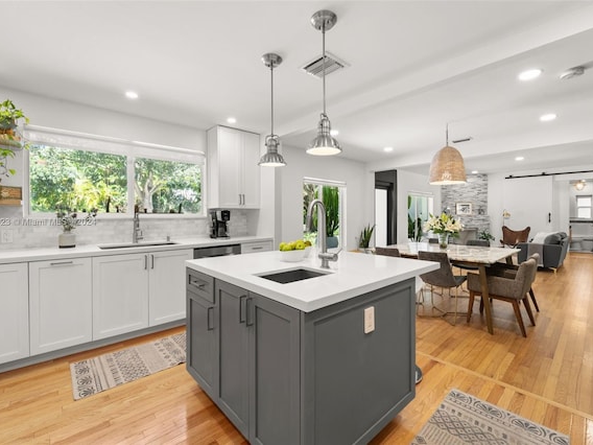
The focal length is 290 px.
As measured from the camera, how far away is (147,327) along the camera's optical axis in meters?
3.06

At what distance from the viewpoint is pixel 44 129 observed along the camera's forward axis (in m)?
3.03

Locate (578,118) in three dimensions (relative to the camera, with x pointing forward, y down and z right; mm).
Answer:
(4014, -1445, 3938)

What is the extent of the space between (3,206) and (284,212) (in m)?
3.71

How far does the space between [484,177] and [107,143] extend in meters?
10.5

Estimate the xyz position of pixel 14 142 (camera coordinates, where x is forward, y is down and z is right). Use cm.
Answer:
(265, -73, -259)

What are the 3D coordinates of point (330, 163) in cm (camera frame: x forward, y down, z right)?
(634, -129, 75)

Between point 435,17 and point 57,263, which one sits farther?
point 57,263

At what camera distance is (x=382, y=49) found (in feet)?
7.36

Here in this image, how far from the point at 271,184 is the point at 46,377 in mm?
3126

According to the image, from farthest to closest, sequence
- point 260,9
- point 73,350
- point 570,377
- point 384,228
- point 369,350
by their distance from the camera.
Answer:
point 384,228
point 73,350
point 570,377
point 260,9
point 369,350

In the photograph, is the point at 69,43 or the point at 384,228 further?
the point at 384,228

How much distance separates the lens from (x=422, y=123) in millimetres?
4160

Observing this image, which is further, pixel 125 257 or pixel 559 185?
pixel 559 185

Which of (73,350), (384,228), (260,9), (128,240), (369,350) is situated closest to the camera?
(369,350)

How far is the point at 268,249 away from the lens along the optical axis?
13.7 feet

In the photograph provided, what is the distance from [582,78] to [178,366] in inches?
182

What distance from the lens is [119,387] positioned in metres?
2.17

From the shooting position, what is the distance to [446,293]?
4592 millimetres

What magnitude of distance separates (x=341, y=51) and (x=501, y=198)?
9.34 m

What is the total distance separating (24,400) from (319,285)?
2300 millimetres

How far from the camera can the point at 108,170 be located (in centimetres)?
347

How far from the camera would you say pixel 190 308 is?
82.1 inches
